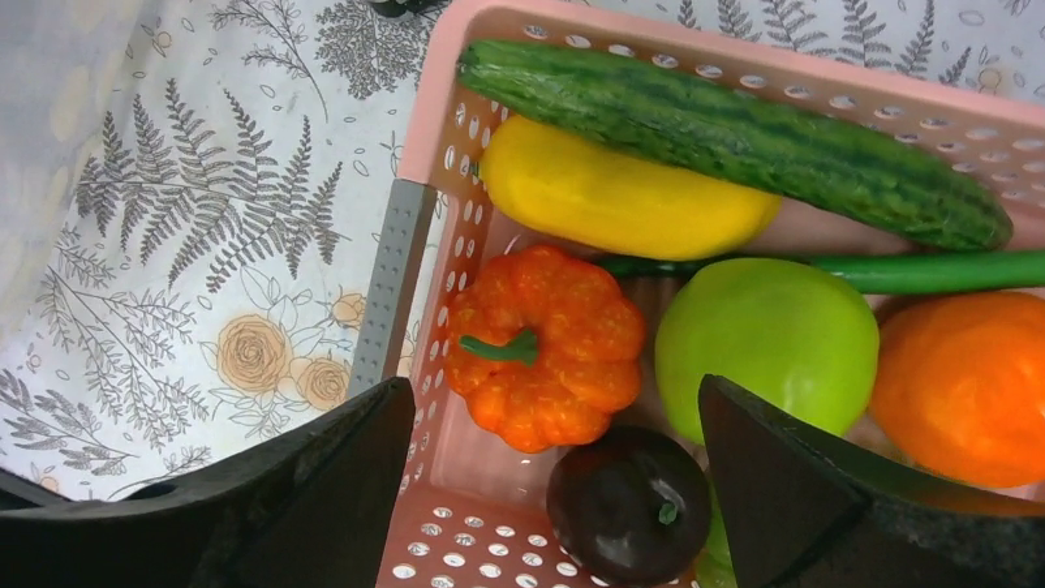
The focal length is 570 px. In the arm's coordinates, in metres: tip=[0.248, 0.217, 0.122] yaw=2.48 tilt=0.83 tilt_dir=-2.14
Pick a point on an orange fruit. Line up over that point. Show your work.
Orange fruit: at (988, 396)
Going straight down, the gripper lands at: (573, 361)
Gap right in the picture ≈ 0.147 m
Gap up in the picture ≈ -0.011 m
Picture right, in the arm's axes = (cos(yaw), sin(yaw)) = (cos(2.48), sin(2.48)) = (-0.789, 0.614)
Picture up, in the arm's axes = (-sin(yaw), cos(yaw)) = (-0.614, -0.789)
Move = gap right · picture right + gap up · picture up = 0.147 · (-0.789, 0.614) + (-0.011) · (-0.614, -0.789) = (-0.109, 0.099) m
Goal = tip + move = (0.248, 0.217) + (-0.109, 0.099) = (0.139, 0.316) m
Distance to move = √((-0.109)² + 0.099²) = 0.147 m
Lined up to begin with (within 0.02 m)? 0.147 ≥ 0.02, so no
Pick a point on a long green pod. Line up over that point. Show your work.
Long green pod: at (941, 273)
Going straight down, the gripper lands at: (573, 361)
Gap right in the picture ≈ 0.141 m
Gap up in the picture ≈ 0.032 m
Picture right, in the arm's axes = (cos(yaw), sin(yaw)) = (cos(2.48), sin(2.48)) = (-0.789, 0.614)
Picture up, in the arm's axes = (-sin(yaw), cos(yaw)) = (-0.614, -0.789)
Move = gap right · picture right + gap up · picture up = 0.141 · (-0.789, 0.614) + 0.032 · (-0.614, -0.789) = (-0.131, 0.061) m
Goal = tip + move = (0.248, 0.217) + (-0.131, 0.061) = (0.117, 0.278) m
Distance to move = √((-0.131)² + 0.061²) = 0.145 m
Lined up to begin with (within 0.02 m)? 0.145 ≥ 0.02, so no
